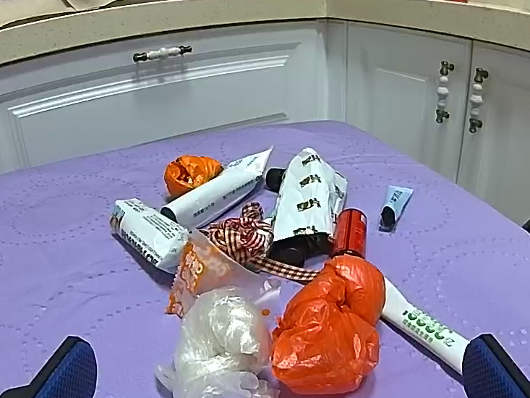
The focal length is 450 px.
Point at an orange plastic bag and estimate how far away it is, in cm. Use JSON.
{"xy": [325, 341], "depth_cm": 19.7}
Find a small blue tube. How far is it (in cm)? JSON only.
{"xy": [397, 197], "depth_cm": 37.0}
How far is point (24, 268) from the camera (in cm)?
31.0
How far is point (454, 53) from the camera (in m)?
0.739
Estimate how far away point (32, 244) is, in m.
0.340
